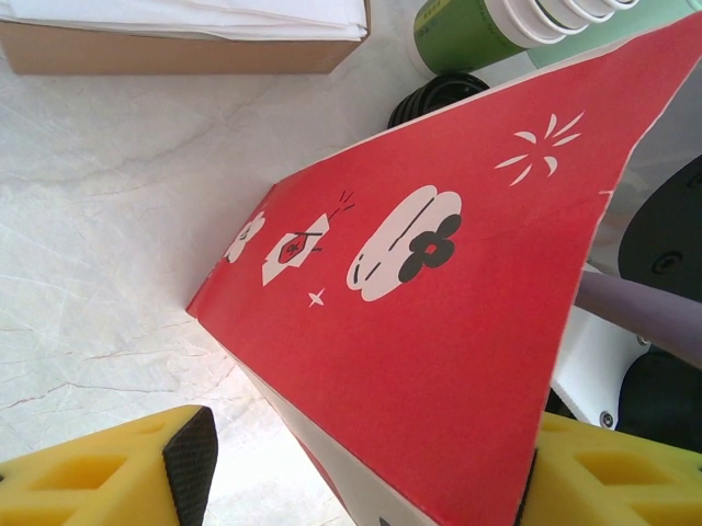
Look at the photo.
Which way should the gripper drift, right or left, to bump into the lidless green cup?
A. left B. right
Answer:
B. right
Seen from the wrist camera, if the arm fetches the lidless green cup and brings it back to the gripper's starting point, is the trip out a move to the left?
A. no B. yes
Answer:
A. no
If this photo were rotated 90 degrees clockwise, would the napkin box at (37,49) end up nearer the top or bottom?
A. bottom B. top
Answer:
B. top
If the camera had to face the napkin box at (37,49) squarely, which way would it rotate, right or left?
A. right B. left
Answer:
B. left
